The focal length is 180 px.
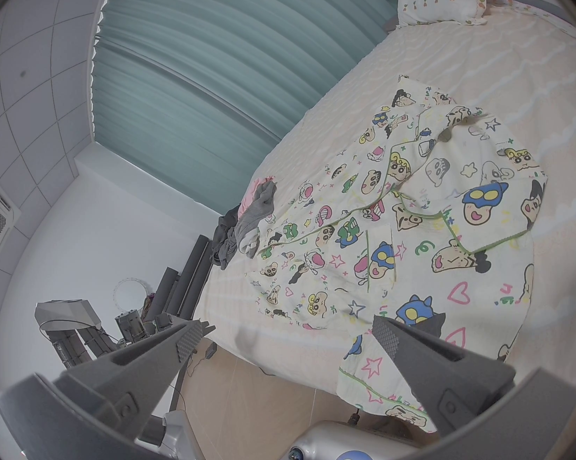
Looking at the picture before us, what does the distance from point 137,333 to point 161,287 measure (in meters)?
2.18

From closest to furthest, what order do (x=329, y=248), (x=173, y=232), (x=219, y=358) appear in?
(x=329, y=248), (x=219, y=358), (x=173, y=232)

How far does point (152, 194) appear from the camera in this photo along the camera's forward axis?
7.577 feet

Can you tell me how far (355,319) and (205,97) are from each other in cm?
201.5

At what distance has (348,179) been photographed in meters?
0.38

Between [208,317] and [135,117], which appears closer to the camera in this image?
[208,317]

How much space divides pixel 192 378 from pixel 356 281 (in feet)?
7.82

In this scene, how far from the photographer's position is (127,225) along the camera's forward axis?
2050 millimetres

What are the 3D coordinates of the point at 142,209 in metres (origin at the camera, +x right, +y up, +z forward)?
(-2.131, 0.312, 2.201)

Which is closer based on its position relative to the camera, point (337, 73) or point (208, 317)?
point (208, 317)

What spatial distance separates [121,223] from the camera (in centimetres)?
200.6

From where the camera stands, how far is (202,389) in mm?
1260

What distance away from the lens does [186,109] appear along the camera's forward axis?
4.913ft

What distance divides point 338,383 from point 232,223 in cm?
88.3

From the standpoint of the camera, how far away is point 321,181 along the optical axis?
457 mm

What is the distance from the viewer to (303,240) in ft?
1.30

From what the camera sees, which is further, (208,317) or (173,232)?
(173,232)

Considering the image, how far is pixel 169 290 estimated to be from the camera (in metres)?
2.01

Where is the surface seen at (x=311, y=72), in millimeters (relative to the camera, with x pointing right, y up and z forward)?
(197, 1249, 1158)

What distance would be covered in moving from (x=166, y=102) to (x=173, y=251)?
194.2 cm

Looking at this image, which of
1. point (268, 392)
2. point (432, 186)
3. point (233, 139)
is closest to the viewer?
point (432, 186)

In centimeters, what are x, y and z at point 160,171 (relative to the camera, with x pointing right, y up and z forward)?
(-185.7, 86.6, 224.2)

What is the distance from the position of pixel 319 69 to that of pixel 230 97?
0.82 meters
